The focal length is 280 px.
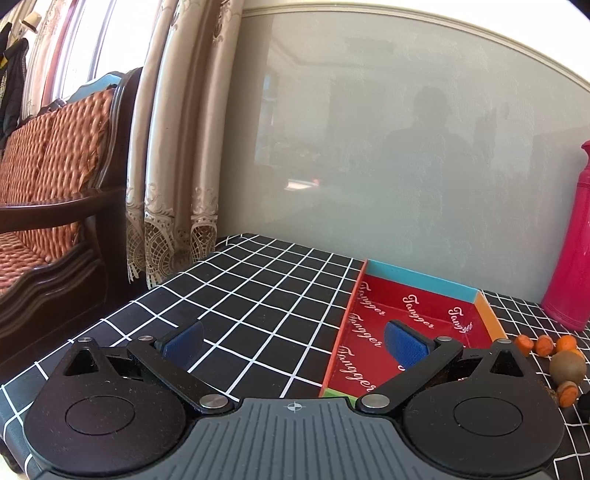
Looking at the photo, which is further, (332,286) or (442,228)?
(442,228)

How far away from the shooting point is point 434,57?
39.0cm

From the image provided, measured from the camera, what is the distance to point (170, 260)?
1.801 feet

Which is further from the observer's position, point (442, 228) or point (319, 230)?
point (319, 230)

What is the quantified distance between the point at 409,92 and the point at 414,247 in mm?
313

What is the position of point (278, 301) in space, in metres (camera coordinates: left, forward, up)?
(0.021, 0.335, -0.057)

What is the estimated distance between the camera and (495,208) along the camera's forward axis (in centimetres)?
43.9

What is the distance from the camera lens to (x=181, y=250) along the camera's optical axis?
0.581m

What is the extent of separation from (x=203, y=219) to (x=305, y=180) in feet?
0.758

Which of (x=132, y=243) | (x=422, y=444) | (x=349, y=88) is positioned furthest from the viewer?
(x=132, y=243)

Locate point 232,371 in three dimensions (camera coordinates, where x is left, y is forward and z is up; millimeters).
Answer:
(53, 214, -98)

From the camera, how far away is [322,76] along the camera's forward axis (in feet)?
1.572

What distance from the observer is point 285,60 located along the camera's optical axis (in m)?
0.489

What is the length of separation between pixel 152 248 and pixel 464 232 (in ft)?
2.072

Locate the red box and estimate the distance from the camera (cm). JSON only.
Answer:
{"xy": [393, 301], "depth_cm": 35.2}

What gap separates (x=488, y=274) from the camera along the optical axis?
0.475 m

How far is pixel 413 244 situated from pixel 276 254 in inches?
10.77

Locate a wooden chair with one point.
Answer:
(48, 192)

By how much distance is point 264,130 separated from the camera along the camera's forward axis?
1.811 ft
